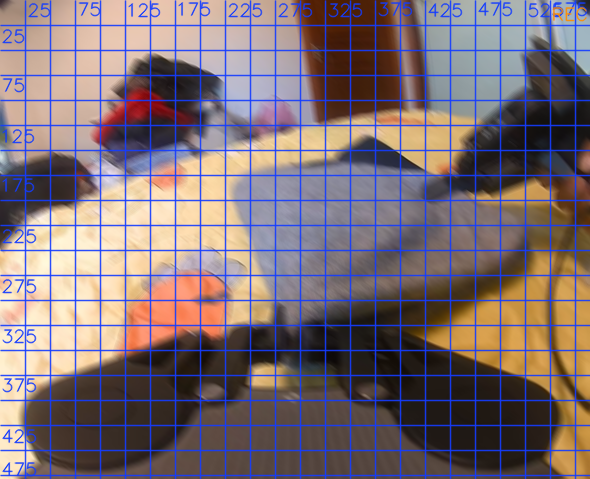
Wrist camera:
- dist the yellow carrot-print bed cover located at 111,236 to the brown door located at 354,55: 2495 millimetres
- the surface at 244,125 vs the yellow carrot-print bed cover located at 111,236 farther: The surface at 244,125
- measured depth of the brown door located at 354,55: 2001 millimetres
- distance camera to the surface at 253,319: 174 millimetres
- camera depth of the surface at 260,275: 210 millimetres
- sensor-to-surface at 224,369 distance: 69 millimetres
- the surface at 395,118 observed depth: 678 millimetres
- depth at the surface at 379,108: 2297 millimetres
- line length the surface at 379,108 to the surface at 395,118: 1942 millimetres
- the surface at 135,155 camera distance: 1382 millimetres
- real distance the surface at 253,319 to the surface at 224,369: 106 millimetres
